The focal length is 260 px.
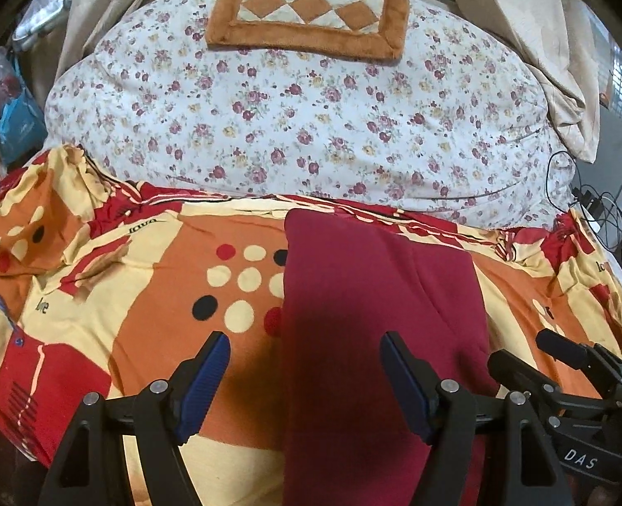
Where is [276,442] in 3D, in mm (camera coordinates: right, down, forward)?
(-27, 147, 158)

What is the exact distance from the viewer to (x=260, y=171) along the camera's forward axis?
1.454 ft

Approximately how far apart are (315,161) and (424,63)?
342 millimetres

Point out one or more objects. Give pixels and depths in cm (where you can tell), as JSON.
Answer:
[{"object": "checkered orange cushion", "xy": [306, 18]}, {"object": "floral quilt", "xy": [306, 112], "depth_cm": 43.3}, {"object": "dark red garment", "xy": [368, 300], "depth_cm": 19.2}]

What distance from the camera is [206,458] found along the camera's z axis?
13.8 cm

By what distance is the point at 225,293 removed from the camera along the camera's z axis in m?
0.263

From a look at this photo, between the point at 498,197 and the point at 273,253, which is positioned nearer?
the point at 273,253

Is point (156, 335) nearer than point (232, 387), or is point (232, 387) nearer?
point (232, 387)

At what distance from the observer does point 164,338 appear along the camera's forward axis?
20.9cm

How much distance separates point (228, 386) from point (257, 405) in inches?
1.16

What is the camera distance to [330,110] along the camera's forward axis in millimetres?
438

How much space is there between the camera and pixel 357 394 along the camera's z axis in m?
0.140

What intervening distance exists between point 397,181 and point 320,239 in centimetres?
29.3

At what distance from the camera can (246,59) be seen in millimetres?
390

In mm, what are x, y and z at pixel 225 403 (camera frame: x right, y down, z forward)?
(-70, 122, 175)

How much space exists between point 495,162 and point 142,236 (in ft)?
2.385

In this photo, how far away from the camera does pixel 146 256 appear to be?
0.287 m

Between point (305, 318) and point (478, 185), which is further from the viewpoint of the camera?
point (478, 185)
